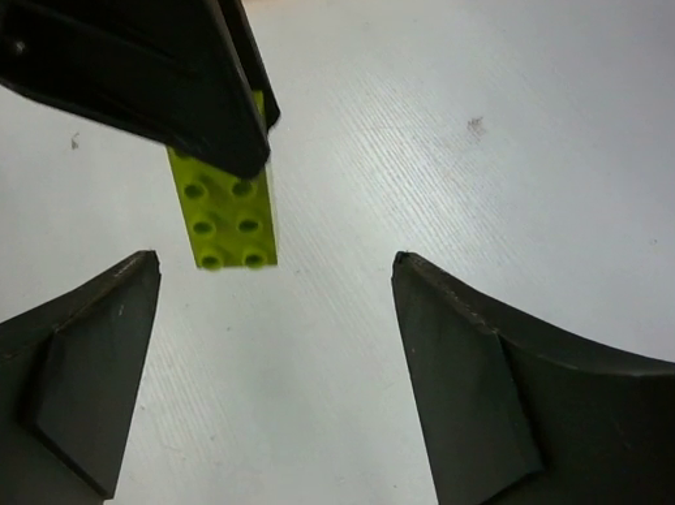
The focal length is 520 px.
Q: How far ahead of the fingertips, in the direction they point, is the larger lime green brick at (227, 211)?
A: 2.8 centimetres
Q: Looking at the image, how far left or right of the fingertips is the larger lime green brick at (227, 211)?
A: left by 1.6 centimetres
